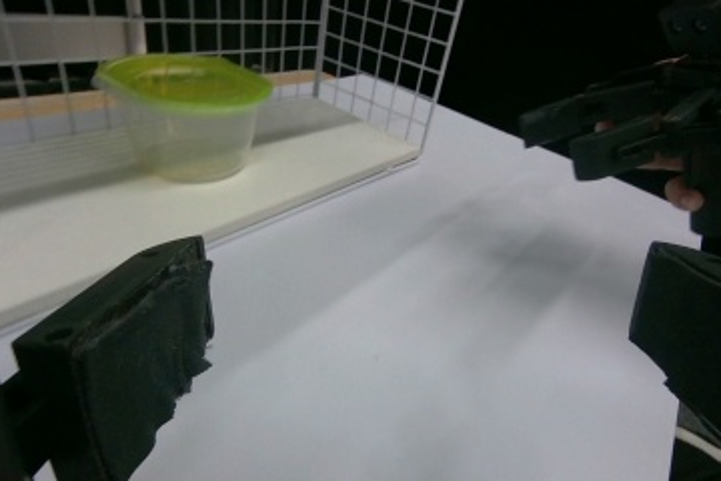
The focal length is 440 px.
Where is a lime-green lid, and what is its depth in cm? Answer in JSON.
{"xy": [187, 85], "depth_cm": 31.3}
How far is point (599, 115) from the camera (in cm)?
29.2
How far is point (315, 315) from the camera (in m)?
0.24
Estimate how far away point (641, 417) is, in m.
0.23
